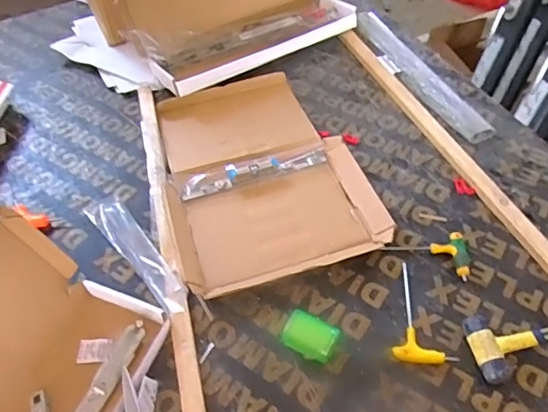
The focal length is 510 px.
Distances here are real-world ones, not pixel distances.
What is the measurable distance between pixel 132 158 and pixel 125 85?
0.20 metres

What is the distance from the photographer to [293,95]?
36.76 inches

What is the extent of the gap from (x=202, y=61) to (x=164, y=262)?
0.50m

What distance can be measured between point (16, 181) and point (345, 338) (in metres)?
0.60

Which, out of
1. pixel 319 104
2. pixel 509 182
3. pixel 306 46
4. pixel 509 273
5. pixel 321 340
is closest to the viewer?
pixel 321 340

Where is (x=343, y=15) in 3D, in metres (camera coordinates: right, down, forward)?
(0.148, -0.404, 1.075)

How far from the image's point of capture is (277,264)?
0.72m

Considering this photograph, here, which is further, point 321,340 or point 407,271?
point 407,271

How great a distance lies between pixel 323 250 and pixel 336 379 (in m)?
0.18

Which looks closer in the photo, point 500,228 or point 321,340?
point 321,340

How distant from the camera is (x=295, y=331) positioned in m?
0.62

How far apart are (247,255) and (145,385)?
8.76 inches

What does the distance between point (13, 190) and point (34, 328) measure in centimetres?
29.3

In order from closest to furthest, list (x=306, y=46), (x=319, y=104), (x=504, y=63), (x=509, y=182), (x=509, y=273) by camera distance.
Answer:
(x=509, y=273)
(x=509, y=182)
(x=319, y=104)
(x=306, y=46)
(x=504, y=63)

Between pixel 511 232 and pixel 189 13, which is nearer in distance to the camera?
pixel 511 232

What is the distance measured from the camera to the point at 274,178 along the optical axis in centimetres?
82.4

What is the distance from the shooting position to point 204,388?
24.06 inches

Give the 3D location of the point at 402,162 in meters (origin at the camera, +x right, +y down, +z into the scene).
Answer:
(0.214, -0.072, 0.843)

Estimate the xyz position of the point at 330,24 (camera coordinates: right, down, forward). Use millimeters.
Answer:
(119, -379, 1061)

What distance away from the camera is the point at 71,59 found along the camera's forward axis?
3.495ft

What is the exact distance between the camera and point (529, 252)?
2.350 ft

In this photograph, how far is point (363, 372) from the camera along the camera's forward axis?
0.62 metres

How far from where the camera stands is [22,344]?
634mm
